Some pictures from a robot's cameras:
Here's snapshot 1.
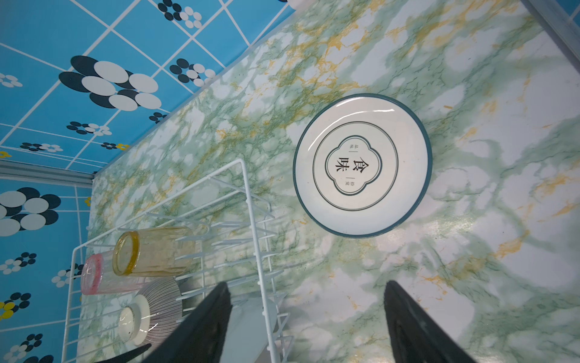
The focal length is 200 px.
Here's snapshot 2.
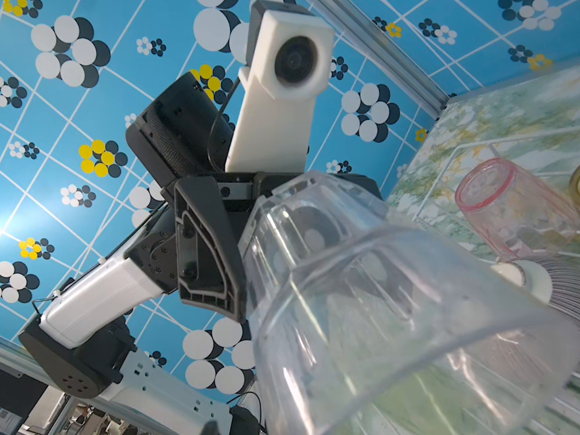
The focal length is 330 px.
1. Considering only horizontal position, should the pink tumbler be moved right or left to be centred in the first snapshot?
right
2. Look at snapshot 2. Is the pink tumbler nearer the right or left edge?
right
